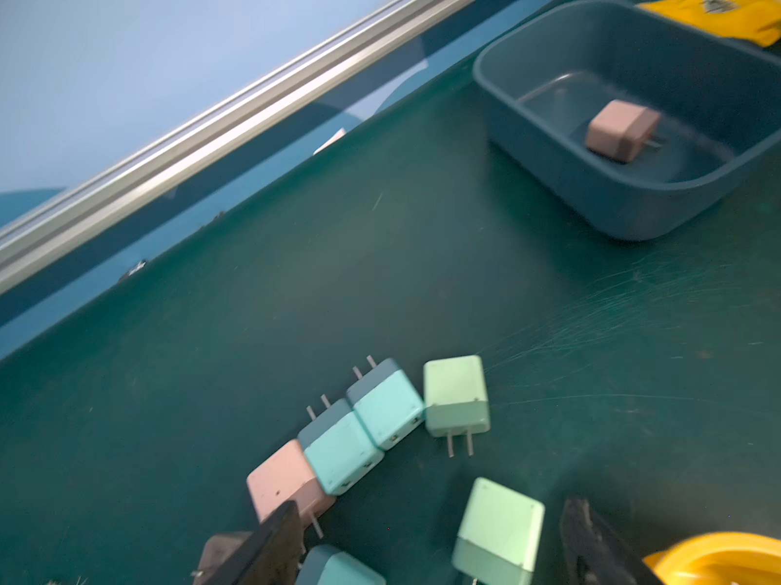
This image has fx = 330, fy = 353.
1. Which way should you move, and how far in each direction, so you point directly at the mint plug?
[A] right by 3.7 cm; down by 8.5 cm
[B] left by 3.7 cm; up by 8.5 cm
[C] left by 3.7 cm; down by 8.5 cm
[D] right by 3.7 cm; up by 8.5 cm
[A] right by 3.7 cm; down by 8.5 cm
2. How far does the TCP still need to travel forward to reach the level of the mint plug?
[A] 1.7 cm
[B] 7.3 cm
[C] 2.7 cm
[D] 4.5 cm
[D] 4.5 cm
